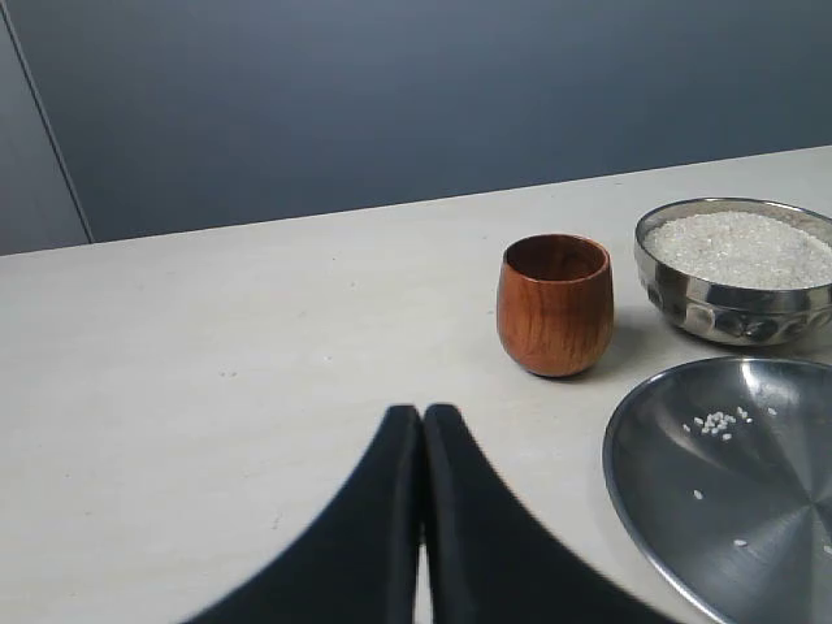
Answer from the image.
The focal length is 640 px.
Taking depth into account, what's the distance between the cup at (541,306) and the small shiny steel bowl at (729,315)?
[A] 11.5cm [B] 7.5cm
A

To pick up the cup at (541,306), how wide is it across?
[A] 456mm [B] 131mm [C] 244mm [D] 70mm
D

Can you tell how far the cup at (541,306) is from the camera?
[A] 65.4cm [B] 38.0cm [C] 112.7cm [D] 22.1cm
B

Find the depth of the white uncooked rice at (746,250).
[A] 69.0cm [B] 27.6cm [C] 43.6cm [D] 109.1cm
C

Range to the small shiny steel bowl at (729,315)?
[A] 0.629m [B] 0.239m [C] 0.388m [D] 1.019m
C

